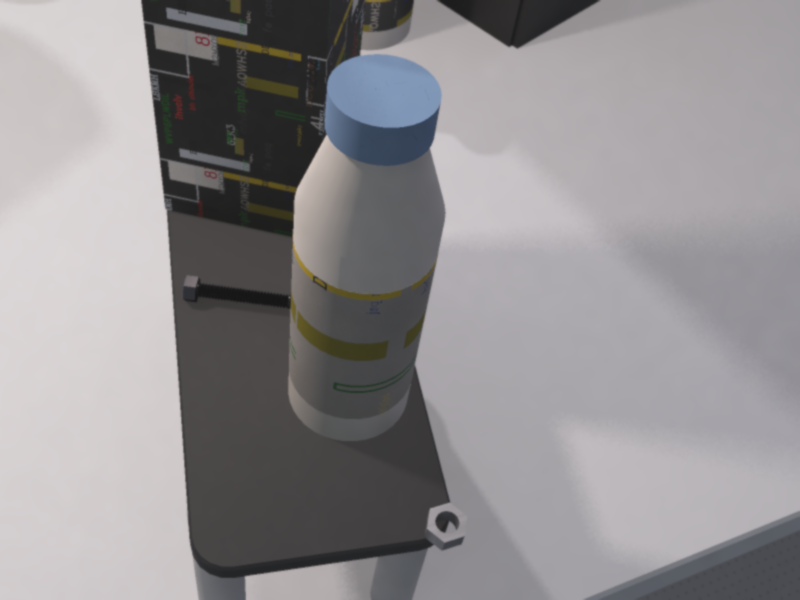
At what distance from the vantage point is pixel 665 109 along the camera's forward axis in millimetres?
648

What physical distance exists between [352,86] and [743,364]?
34.5 centimetres

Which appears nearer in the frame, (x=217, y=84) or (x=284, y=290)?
(x=217, y=84)

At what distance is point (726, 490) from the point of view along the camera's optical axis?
46.2cm

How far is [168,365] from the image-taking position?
47.3 centimetres

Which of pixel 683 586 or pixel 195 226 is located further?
pixel 683 586

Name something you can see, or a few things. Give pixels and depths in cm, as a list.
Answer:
- nut (440, 536): 31.4 cm

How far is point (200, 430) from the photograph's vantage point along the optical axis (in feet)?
1.11

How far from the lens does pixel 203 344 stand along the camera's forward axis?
0.36m

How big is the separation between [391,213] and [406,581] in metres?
0.18

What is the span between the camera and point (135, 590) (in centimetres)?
40.0

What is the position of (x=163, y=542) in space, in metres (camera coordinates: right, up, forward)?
(-0.103, -0.106, 0.414)

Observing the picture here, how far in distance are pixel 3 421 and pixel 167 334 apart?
0.287 ft

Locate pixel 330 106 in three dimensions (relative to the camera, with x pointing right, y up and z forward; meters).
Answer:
(-0.018, 0.050, 0.244)

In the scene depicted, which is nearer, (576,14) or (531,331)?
(531,331)

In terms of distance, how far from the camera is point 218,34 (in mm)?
328

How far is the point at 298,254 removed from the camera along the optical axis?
11.14 inches

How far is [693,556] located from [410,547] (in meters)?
0.18
